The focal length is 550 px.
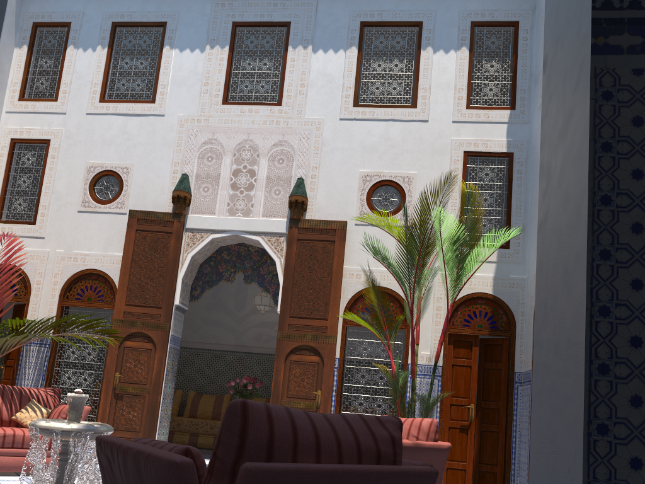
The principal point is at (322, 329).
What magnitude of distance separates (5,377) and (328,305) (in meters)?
3.46

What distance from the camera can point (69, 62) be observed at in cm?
612

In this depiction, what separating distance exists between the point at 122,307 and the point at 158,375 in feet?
2.57

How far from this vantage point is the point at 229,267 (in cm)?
579

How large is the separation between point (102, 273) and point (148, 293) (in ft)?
1.95

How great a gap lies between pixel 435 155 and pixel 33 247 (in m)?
4.26

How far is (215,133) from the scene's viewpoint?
5765 mm

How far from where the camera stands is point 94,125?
5958 mm

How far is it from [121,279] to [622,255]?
5482 mm

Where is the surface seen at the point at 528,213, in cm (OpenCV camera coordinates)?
(196, -110, 524)

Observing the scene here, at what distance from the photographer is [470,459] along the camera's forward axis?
4.97 meters

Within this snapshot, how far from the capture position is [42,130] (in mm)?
6017

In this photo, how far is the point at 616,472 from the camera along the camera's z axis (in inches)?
20.5

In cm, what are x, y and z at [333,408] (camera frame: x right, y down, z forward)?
(10, 74, 516)

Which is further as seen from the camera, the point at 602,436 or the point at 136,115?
the point at 136,115

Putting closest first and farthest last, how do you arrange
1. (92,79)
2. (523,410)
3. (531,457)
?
(531,457)
(523,410)
(92,79)

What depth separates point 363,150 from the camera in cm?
554

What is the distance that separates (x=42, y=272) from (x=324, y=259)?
2.96 m

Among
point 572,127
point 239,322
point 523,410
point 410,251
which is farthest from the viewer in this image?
point 239,322

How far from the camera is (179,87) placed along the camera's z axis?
5.91 metres

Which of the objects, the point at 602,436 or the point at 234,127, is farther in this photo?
the point at 234,127

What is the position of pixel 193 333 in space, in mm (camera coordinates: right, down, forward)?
(-1836, 64, 7866)

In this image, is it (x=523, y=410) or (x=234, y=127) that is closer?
(x=523, y=410)
